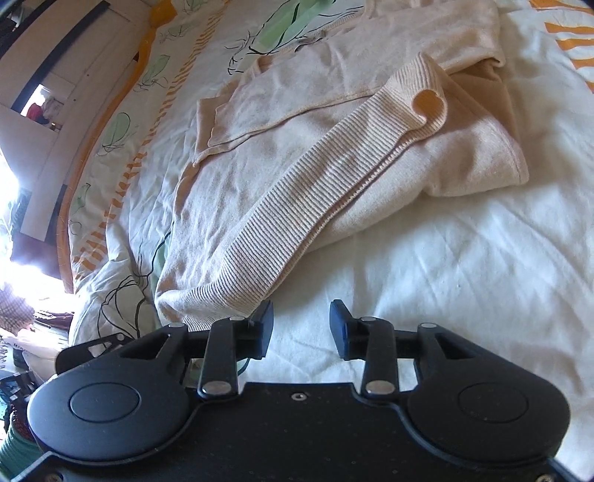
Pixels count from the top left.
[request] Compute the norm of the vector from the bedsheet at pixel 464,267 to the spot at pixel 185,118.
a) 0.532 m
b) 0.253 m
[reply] a) 0.532 m
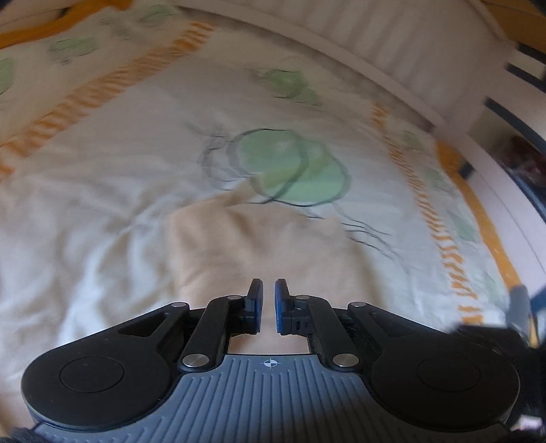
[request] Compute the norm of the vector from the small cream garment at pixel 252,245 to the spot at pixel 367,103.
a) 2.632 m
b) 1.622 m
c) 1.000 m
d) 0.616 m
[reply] c) 1.000 m
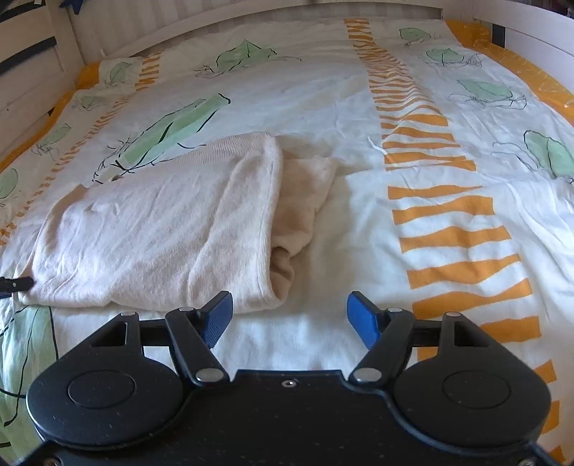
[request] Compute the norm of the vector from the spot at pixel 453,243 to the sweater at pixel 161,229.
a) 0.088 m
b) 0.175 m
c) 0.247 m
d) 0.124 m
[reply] c) 0.247 m
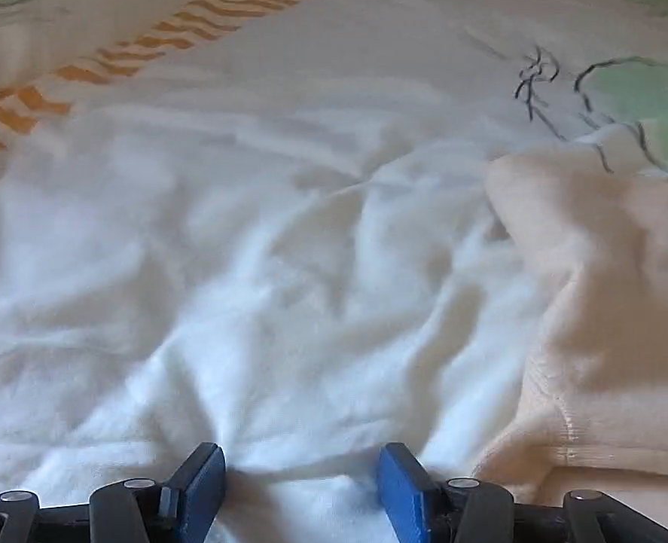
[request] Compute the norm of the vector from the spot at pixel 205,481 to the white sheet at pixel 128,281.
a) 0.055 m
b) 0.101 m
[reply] b) 0.101 m
